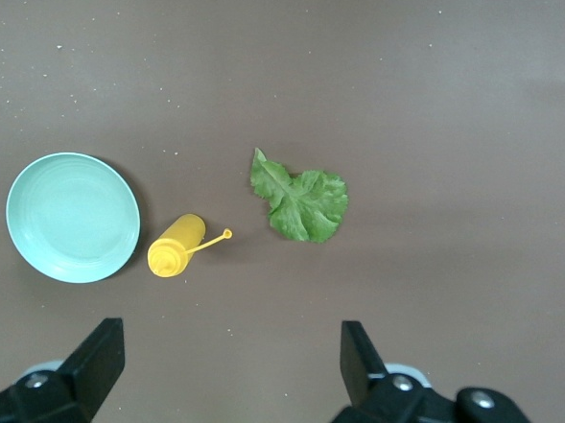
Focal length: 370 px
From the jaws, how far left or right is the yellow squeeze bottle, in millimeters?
87 mm left
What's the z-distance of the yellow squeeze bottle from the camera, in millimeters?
423 mm
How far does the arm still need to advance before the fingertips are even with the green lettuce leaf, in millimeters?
395 mm
